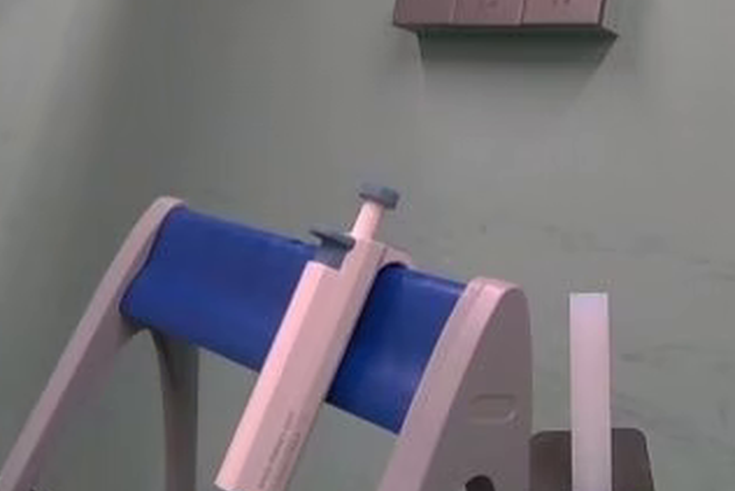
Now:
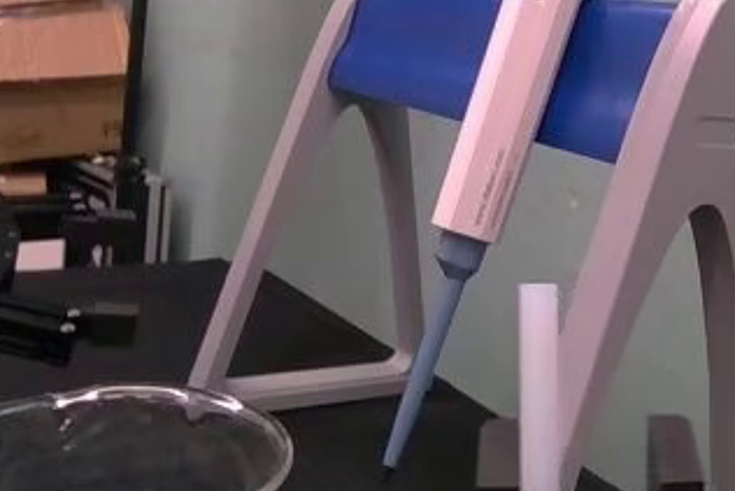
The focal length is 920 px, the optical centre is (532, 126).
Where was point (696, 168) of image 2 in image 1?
[472, 443]
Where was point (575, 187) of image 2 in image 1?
hidden
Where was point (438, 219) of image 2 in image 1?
[222, 481]
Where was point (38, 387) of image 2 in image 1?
out of view
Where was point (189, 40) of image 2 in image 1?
out of view
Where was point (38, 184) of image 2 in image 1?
out of view
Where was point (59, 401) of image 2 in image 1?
out of view
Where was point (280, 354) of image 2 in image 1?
out of view
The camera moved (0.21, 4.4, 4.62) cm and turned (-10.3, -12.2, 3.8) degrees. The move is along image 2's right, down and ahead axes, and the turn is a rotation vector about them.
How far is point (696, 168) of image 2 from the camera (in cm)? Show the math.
Same point in image 1: (472, 443)
Lens distortion: small
With the camera's turn undone = (472, 443) rotated by (10.3, 12.2, -3.8) degrees = (683, 266)
Parallax in y = 266 − 168 = 98 px
Pixels from centre = 266 − 126 = 140 px
Depth = (focal length × move down − pixels from centre × move ahead) / parallax = (920 × 4.4 − 140 × 4.62) / 98 = (4048 − 646.8) / 98 = 3401.2 / 98 = 34.7 cm
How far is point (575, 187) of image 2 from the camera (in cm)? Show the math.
Same point in image 1: hidden, so can't triangulate
Depth by eye ≈ 94.4 cm
